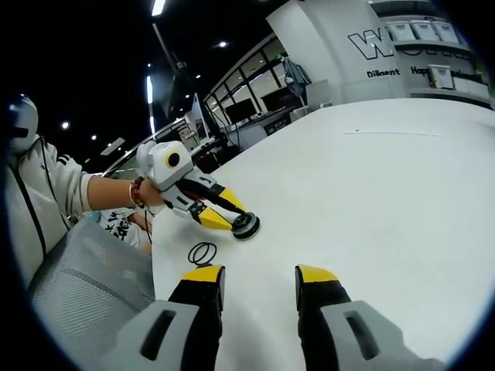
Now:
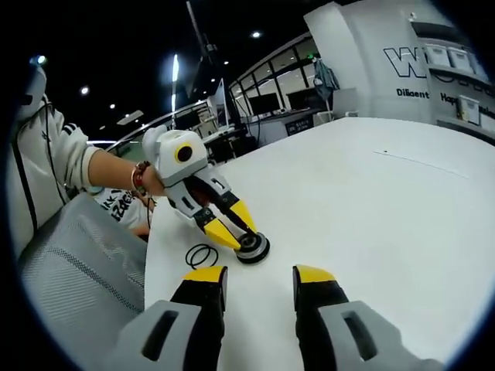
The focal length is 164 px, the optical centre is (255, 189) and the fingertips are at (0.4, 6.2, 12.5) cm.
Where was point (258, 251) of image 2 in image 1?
[249, 226]
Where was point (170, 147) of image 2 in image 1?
[161, 156]
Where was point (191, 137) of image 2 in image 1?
[177, 145]
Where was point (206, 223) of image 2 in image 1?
[199, 212]
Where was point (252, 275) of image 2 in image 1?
[247, 251]
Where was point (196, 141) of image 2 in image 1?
[182, 148]
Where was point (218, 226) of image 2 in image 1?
[211, 213]
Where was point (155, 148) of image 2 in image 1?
[148, 159]
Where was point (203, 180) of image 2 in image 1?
[192, 180]
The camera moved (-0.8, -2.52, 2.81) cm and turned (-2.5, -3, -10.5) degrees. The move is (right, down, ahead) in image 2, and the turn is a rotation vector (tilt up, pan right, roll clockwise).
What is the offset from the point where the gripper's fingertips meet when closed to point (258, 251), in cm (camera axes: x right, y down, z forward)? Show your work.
Same point in image 1: (249, 226)
Lens distortion: too large to triangulate
Depth by eye ~ 18.1 cm
Right of the camera ~ 0.4 cm
Down from the camera ~ 7.2 cm
From the fingertips = (right, down, depth) - fingertips = (0.4, 7.2, 18.1) - (0.4, 6.2, 12.5) = (0.0, 1.0, 5.6) cm
Between the fingers? no
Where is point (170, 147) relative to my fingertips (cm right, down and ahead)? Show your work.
Same point in image 1: (161, 156)
Lens distortion: too large to triangulate
Depth by eye ~ 18.0 cm
Right of the camera ~ -10.5 cm
Down from the camera ~ -5.3 cm
From the fingertips = (right, down, depth) - fingertips = (-10.5, -5.3, 18.0) - (0.4, 6.2, 12.5) = (-10.9, -11.5, 5.5) cm
Between the fingers? no
